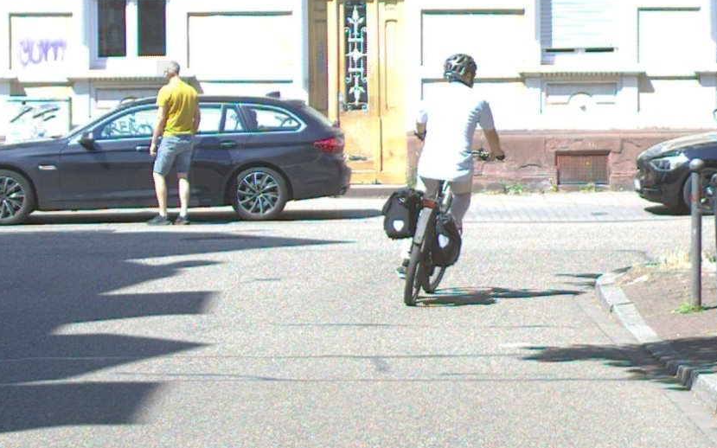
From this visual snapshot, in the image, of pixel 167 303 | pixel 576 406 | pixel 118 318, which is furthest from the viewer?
pixel 167 303

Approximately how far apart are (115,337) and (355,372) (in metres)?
2.88

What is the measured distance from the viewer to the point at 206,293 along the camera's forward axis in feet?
74.4

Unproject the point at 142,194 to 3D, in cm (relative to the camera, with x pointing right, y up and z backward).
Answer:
(-253, 35, -3479)

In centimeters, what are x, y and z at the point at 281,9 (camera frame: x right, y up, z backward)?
(-103, 284, -3953)

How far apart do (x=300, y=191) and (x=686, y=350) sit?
56.0 feet

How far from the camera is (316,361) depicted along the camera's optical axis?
1734 cm

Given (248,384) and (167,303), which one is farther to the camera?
(167,303)

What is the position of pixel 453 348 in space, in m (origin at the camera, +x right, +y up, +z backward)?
(0.58, -0.76, -18.15)

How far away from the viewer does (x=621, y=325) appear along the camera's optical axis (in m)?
19.9

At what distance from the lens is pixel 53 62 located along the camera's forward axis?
3960 centimetres

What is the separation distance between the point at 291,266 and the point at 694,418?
11.2 m

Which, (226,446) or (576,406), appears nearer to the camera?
(226,446)

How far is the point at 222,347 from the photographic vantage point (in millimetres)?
18387

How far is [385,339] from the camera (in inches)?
752

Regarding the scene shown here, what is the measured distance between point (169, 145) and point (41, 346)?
52.9 ft

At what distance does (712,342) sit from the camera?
18426 mm

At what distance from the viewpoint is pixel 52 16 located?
39561 mm

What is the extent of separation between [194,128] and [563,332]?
51.1ft

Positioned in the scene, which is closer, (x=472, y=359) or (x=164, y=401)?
(x=164, y=401)

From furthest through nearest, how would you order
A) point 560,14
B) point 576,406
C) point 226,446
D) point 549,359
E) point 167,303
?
point 560,14
point 167,303
point 549,359
point 576,406
point 226,446

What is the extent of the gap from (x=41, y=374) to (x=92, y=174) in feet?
59.1

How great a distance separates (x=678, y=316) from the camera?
65.9 ft
